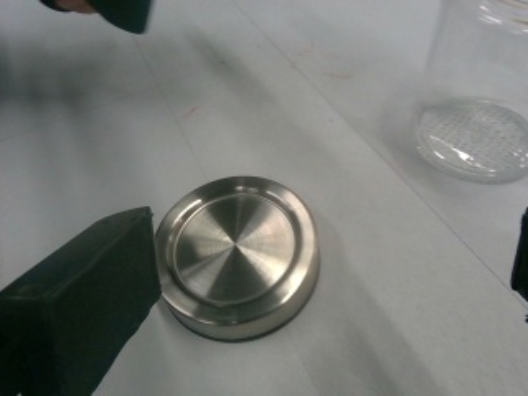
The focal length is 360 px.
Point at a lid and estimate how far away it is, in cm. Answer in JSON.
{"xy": [238, 253], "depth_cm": 15.1}
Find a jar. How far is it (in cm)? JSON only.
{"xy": [500, 99], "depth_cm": 23.0}
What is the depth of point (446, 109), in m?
0.23
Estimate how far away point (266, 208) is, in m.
0.16
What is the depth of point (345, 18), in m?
0.30
